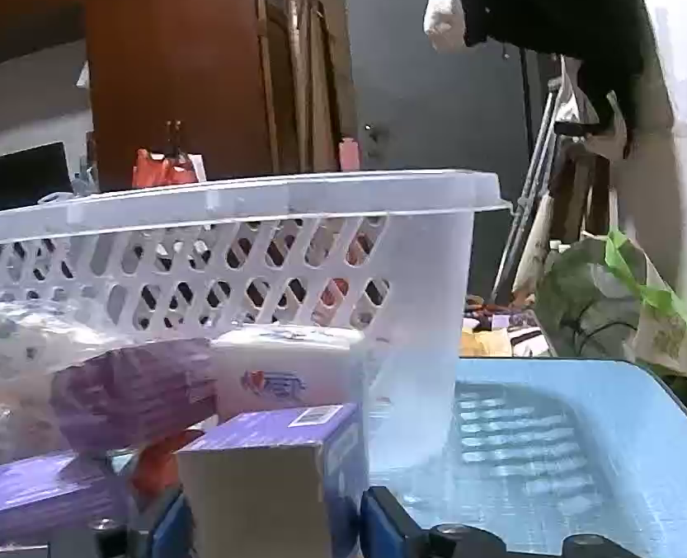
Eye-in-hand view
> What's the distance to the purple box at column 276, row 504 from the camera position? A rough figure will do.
around 116 mm
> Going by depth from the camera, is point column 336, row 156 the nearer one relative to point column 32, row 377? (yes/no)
no
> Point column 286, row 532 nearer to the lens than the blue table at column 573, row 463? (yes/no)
yes
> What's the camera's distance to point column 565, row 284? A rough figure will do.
around 925 mm
